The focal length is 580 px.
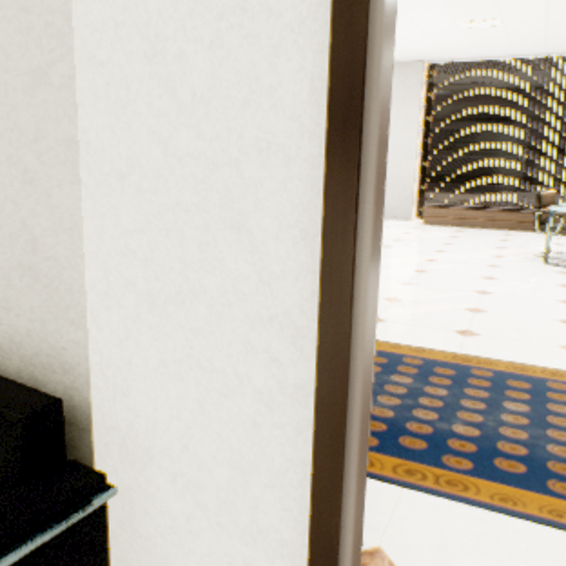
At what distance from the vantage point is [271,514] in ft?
5.11

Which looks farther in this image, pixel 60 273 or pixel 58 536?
pixel 60 273

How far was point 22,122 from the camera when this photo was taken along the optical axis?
5.29ft

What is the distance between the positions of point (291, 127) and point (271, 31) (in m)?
0.21

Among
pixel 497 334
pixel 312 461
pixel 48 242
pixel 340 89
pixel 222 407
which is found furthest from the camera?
pixel 497 334

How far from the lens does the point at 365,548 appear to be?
2247mm

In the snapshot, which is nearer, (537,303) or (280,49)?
(280,49)

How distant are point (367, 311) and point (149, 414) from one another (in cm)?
69

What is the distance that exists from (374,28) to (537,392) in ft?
10.1

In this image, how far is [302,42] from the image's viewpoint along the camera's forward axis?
1267mm

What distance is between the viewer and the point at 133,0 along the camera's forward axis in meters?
1.40

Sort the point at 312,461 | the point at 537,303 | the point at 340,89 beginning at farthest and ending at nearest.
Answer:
the point at 537,303 > the point at 312,461 > the point at 340,89

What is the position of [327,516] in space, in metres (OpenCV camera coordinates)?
(0.10, 0.58, 1.46)

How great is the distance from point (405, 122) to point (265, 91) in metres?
10.8

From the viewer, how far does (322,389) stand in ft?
4.58

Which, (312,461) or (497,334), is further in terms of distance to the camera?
(497,334)

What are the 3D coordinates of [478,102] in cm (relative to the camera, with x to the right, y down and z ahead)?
(2016, -1905, 6335)

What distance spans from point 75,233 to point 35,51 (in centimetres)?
52

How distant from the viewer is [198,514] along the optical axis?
5.43 ft

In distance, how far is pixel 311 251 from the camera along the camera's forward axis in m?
1.36

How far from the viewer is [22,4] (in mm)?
1529

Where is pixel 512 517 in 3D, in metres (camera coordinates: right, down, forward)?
(0.92, 0.96, 2.50)

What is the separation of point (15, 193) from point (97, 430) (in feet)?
2.52
